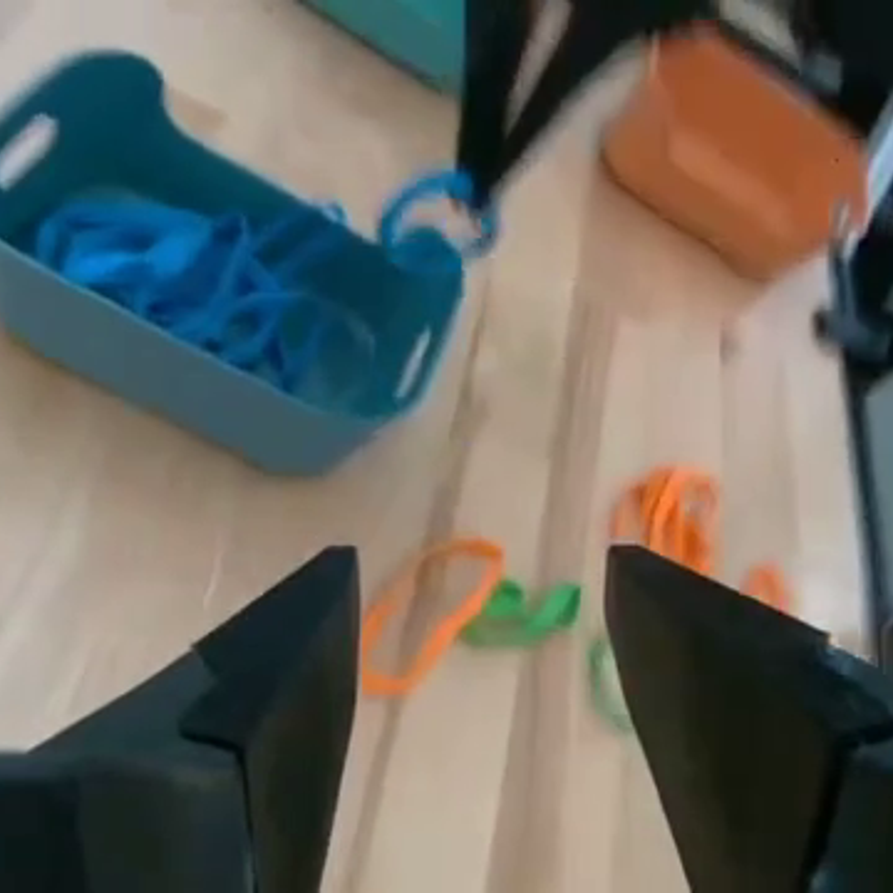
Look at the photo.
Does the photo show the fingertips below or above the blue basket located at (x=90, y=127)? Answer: Below.
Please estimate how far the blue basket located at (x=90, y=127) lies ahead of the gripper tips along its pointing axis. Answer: About 21.1 cm.
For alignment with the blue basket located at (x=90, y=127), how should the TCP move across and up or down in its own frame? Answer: 12.5 cm to the left / 6.8 cm up.
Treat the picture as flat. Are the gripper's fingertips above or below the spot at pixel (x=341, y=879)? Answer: Above.
